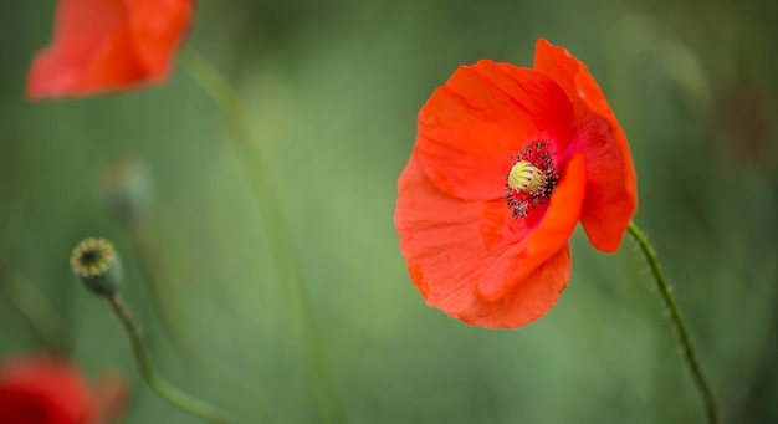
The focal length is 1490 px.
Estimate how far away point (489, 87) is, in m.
0.335
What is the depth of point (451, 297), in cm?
32.7
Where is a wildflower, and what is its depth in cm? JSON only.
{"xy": [512, 188], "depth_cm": 33.8}
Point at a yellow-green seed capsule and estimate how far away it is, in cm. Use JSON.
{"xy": [97, 266], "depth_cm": 34.6}
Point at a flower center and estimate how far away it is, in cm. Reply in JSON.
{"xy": [531, 179], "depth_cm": 33.6}
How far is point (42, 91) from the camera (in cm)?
42.3
